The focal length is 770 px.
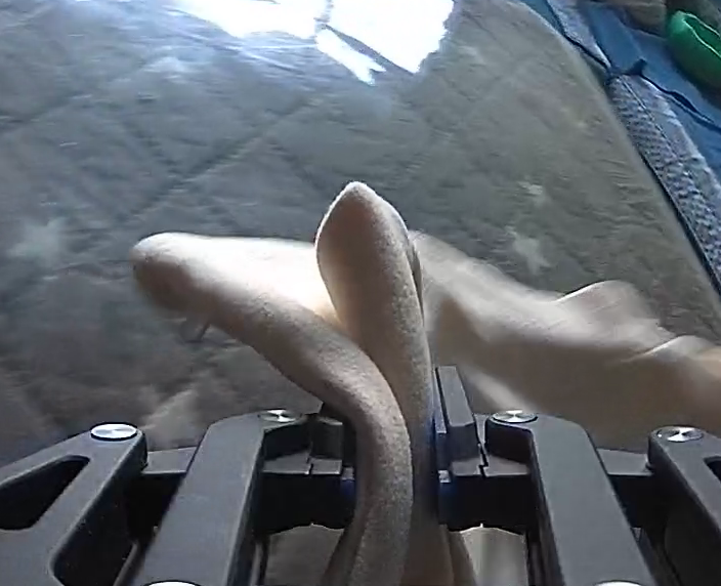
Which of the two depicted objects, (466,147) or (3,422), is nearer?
(3,422)

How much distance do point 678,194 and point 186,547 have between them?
1583 mm

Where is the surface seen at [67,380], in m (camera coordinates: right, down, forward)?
(-0.086, 0.027, 0.212)

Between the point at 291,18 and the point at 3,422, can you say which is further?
the point at 291,18

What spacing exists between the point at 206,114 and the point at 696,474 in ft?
0.88

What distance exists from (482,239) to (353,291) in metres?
0.23

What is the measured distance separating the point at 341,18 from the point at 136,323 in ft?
0.84

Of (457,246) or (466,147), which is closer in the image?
(457,246)

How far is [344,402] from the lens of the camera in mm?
128

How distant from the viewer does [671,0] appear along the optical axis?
2.14 m

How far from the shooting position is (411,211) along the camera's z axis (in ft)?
1.14

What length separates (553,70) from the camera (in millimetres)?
548

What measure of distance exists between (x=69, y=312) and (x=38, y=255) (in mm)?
23

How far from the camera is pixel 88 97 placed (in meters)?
0.28

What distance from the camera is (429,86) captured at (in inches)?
16.78

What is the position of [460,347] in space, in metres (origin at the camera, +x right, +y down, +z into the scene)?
(0.027, 0.015, 0.210)

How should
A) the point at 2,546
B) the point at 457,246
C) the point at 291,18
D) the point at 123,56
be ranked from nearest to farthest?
1. the point at 2,546
2. the point at 123,56
3. the point at 457,246
4. the point at 291,18

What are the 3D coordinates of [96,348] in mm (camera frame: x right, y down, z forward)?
(-80, 18, 224)

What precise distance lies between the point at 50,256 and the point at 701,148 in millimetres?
1632

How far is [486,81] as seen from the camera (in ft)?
1.55

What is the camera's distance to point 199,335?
24.7 centimetres

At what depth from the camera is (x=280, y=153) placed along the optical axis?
12.70 inches

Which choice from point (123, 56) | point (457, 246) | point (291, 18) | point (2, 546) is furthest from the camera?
point (291, 18)
